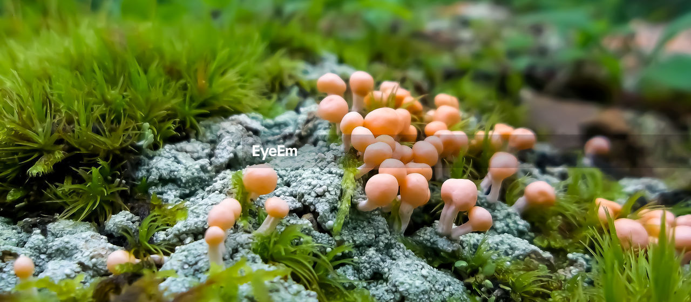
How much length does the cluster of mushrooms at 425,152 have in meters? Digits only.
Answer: 0.032
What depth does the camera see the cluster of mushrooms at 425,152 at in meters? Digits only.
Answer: 0.059
